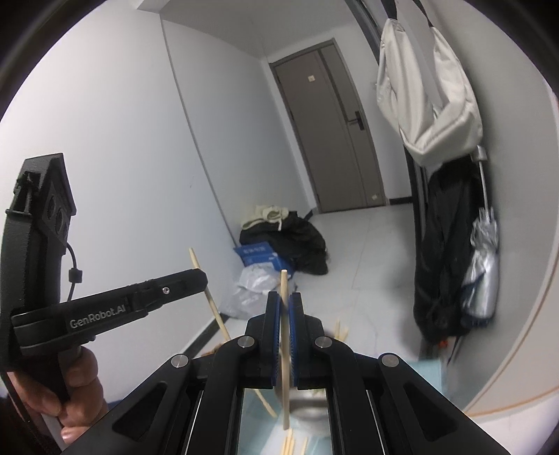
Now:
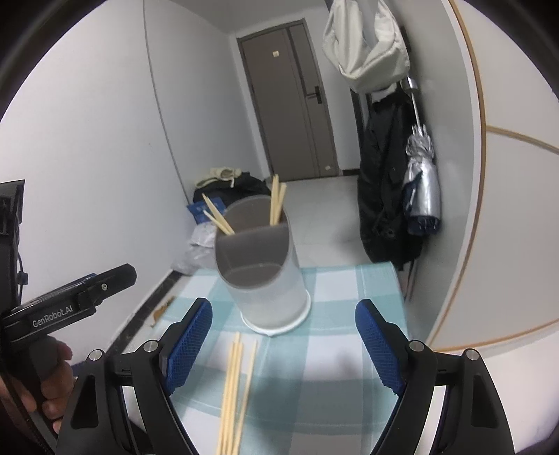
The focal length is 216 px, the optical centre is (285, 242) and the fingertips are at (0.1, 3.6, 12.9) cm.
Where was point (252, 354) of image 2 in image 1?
[302, 450]
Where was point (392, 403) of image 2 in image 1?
out of view
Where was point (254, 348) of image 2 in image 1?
[305, 445]
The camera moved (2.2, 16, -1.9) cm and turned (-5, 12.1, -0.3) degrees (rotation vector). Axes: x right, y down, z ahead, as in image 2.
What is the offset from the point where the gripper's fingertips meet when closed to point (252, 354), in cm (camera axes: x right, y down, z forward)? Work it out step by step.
Match in image 1: (302, 450)
Lens distortion: too large to triangulate
Depth by eye ≈ 28.1 cm
Right of the camera ≈ -4.7 cm
Down from the camera ≈ 16.2 cm
Offset = (right, down, depth) - fingertips = (-4.7, 16.2, 28.1) - (0.1, 3.6, 12.9) = (-4.8, 12.6, 15.2) cm
Would the fingertips close on that exact spot? no
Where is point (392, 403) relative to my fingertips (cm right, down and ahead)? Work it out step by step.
Match in image 1: out of view, so can't triangulate
Depth by eye ≈ 17.1 cm
Right of the camera ≈ 12.2 cm
Down from the camera ≈ 18.2 cm
Offset = (right, down, depth) - fingertips = (12.2, 18.2, 17.1) - (0.1, 3.6, 12.9) = (12.1, 14.6, 4.2) cm
Would the fingertips close on that exact spot? no
